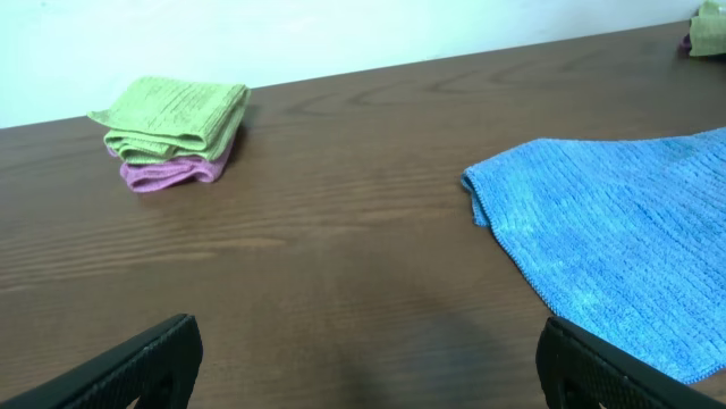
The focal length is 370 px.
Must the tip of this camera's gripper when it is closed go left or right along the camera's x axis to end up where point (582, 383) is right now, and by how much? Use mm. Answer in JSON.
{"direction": "right", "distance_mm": 46}

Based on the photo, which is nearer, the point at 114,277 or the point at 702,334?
the point at 702,334

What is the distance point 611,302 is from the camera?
252 mm

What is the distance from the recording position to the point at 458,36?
599 mm

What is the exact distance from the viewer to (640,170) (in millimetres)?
343

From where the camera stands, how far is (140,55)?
56.0cm

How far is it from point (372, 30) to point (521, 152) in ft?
1.132

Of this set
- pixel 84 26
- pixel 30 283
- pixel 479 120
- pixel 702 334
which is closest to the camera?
pixel 702 334

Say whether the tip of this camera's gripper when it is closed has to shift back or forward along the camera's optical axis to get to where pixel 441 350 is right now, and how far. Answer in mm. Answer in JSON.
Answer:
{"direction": "forward", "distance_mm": 145}

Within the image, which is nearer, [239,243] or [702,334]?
[702,334]

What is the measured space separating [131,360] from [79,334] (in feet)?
0.911

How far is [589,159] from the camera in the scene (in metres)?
0.357

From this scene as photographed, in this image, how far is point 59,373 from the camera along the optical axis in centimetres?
25.4

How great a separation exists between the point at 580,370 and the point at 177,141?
15.61 inches

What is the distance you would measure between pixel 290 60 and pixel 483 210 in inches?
16.70

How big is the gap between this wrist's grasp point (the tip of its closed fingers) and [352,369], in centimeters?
15.9

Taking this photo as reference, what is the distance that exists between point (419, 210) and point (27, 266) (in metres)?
0.365

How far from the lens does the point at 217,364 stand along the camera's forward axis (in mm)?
248

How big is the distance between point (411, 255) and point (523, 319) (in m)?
0.095

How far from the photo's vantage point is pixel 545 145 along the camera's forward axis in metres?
0.365

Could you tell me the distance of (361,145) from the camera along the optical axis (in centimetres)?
43.1

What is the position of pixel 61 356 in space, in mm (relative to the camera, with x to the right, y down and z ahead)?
(-220, 109, 264)

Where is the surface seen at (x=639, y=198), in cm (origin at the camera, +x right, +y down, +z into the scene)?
(23.8, -0.6, 31.7)

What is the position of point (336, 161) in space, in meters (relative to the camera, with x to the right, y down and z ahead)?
(-0.033, -0.048, 0.412)

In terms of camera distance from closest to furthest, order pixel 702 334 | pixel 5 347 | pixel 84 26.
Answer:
pixel 702 334
pixel 5 347
pixel 84 26

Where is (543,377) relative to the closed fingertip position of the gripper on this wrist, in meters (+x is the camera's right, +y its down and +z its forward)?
(0.046, 0.010, -0.003)

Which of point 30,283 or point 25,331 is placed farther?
point 30,283
